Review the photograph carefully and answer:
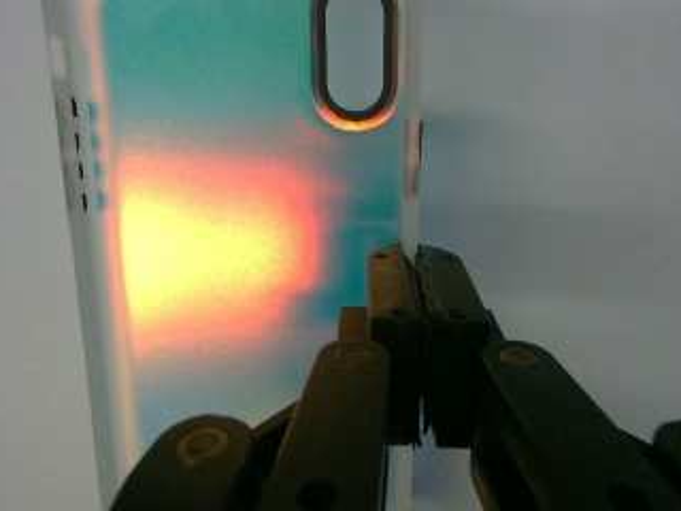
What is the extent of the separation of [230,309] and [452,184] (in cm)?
7.7

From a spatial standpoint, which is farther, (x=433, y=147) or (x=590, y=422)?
(x=433, y=147)

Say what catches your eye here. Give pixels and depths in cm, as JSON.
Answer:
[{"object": "phone case", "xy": [243, 213], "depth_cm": 14.1}]

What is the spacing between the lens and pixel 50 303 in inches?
6.59

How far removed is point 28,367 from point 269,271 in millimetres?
100

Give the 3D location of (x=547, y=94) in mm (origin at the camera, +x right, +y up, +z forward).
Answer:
(58, 45, 126)

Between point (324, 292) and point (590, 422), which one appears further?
point (324, 292)

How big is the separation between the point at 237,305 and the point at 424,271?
0.235ft

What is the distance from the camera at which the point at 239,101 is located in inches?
5.40

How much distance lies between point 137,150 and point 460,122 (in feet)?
0.327

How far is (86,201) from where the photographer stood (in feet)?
0.516

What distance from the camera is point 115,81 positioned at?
14.7 centimetres

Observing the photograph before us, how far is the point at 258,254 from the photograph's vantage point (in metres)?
0.141

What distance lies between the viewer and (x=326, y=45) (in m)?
0.129

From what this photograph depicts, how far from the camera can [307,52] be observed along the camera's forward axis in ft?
0.424

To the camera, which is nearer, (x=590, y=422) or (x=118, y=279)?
(x=590, y=422)

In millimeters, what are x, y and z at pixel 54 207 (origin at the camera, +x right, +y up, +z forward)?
(-99, 17, 166)

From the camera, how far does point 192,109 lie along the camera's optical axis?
0.141m
